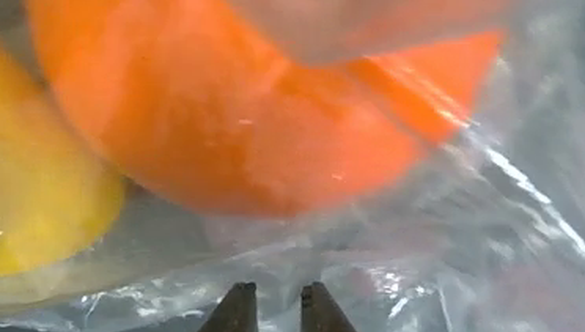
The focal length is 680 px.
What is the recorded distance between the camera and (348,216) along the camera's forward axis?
174 mm

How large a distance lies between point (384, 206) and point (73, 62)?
0.085 meters

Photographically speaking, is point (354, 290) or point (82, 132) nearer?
point (82, 132)

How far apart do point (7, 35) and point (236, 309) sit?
0.068 m

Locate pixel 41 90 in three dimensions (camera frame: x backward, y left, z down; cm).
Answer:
(-13.1, 4.8, -1.4)

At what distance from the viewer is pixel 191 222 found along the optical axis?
0.553 feet

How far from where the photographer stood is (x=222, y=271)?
0.571 feet

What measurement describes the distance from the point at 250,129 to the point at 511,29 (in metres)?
0.074

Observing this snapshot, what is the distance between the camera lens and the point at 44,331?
0.171m

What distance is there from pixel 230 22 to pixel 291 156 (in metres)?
0.028

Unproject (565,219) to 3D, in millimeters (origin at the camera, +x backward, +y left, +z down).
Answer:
(-186, -75, 15)

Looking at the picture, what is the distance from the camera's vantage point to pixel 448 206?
0.179m

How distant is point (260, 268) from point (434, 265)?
48 mm

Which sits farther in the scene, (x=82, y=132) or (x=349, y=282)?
(x=349, y=282)

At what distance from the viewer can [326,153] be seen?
0.137m

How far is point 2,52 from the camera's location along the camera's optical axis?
0.129 m

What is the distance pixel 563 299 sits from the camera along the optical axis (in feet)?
0.646

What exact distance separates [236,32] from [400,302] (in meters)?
0.095

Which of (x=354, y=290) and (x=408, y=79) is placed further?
(x=354, y=290)

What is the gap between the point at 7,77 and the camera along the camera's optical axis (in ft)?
0.420

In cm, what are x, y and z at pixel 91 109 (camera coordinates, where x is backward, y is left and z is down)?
(-13.1, 3.8, -1.1)
